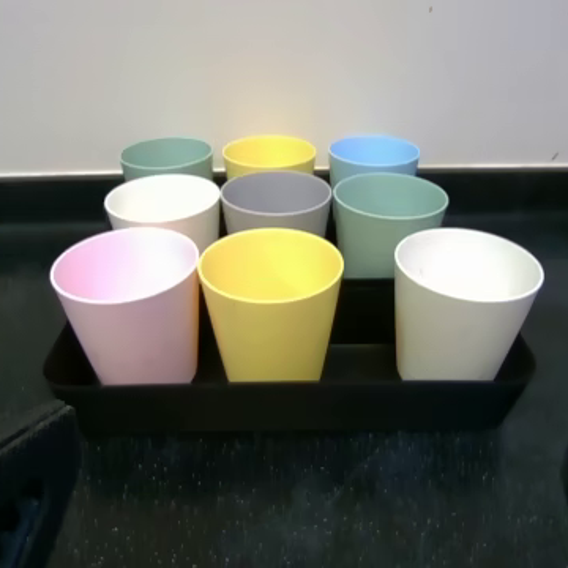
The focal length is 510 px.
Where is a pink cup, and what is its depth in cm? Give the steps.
Pixel: (125, 273)
Edge pixels: (124, 229), (124, 384)
Size in pixels = 384 - 229 = 155 px
Actual size ≈ 8.6 cm
Depth = focal length × actual size / size in pixels = 510 × 8.6 / 155 = 28.3 cm
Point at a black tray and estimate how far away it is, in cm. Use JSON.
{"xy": [360, 399], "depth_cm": 26.5}
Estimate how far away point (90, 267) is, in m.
0.275
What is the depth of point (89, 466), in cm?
26.3
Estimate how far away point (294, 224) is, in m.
0.319
